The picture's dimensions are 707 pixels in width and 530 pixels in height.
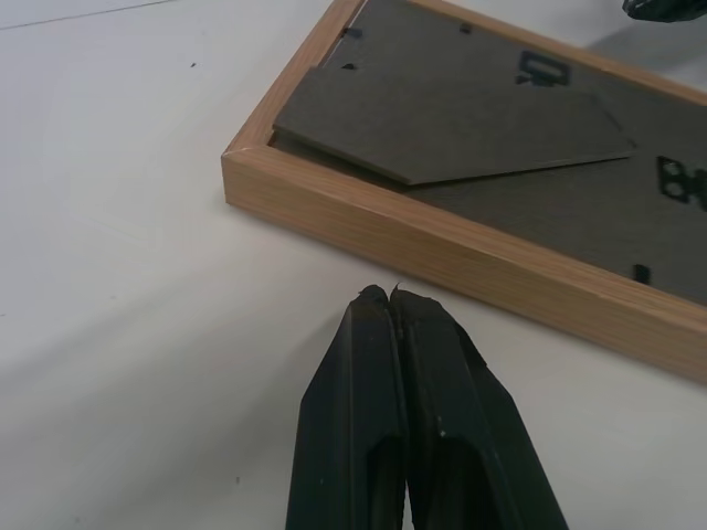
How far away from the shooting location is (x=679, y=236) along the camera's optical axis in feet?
0.428

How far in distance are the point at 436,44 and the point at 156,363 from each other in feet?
0.472

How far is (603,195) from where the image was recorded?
0.132 meters

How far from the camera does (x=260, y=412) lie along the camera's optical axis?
0.366 feet

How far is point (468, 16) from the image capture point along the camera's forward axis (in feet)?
0.570

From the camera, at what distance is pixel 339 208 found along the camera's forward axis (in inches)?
4.62

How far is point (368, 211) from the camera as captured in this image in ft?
0.377

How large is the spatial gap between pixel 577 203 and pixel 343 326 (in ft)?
0.294

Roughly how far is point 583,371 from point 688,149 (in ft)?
0.302

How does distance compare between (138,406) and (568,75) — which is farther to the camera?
(568,75)

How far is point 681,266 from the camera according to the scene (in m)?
0.124

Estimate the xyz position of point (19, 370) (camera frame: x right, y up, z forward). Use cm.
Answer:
(-8.6, -2.7, 11.0)

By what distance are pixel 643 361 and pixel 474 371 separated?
9.5 centimetres

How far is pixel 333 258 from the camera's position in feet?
0.455

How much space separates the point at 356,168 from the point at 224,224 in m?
0.048

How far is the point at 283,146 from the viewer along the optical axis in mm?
121

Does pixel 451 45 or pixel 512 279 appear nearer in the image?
pixel 512 279

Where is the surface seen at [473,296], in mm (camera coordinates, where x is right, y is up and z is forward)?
(36, -9, 130)

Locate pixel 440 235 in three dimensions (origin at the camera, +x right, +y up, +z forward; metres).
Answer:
(0.023, 0.008, 0.114)
